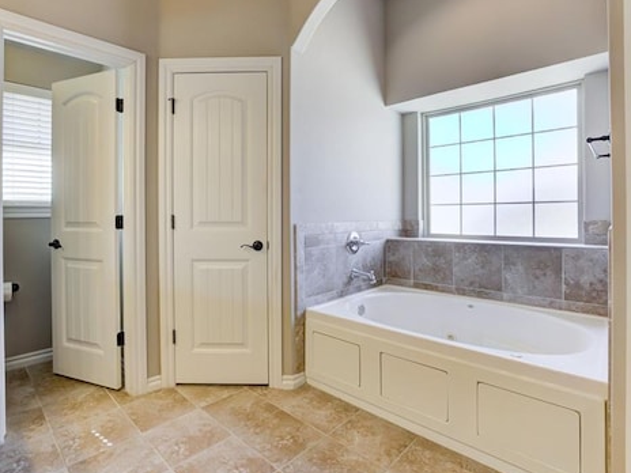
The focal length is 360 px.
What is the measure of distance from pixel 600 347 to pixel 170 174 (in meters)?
2.40

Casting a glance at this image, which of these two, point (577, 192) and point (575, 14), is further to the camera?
point (577, 192)

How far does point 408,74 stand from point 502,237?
1.51 m

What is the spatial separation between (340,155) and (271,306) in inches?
47.3

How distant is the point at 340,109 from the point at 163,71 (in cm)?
125

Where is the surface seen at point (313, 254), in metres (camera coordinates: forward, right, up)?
(2.45, -0.03, -0.12)

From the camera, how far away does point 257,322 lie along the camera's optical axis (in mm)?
2274

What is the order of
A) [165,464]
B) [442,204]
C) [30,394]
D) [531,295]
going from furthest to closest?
[442,204] > [531,295] > [30,394] > [165,464]

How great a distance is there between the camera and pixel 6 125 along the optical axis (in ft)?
7.62

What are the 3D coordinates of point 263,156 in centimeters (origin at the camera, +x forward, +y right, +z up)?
(219, -33, 50)

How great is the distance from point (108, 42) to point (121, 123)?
44 centimetres

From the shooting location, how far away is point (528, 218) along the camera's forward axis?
288 cm

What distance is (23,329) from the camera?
2461 mm

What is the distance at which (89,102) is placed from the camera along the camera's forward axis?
2106mm

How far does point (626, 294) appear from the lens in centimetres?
120

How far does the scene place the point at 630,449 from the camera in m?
1.23

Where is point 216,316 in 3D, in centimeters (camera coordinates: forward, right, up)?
(225, -63, -50)

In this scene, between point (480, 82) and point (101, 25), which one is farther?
point (480, 82)

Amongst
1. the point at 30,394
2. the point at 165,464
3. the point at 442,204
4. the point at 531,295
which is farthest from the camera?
the point at 442,204

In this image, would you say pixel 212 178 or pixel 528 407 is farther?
pixel 212 178

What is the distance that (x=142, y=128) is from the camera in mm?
2017

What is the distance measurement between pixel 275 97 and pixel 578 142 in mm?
2099

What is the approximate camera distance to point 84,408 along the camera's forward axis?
1961 millimetres
